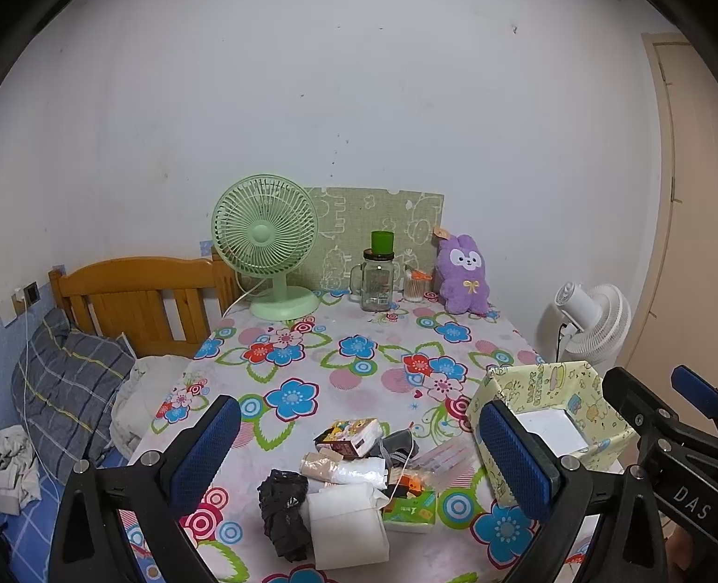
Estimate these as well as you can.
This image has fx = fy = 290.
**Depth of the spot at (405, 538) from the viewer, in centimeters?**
20.8

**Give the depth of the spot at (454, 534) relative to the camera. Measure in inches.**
8.1

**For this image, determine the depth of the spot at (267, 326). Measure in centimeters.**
61.1

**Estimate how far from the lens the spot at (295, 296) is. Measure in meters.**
0.709

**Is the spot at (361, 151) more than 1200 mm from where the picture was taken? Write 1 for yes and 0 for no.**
0

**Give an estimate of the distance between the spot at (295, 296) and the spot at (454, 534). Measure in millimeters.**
615

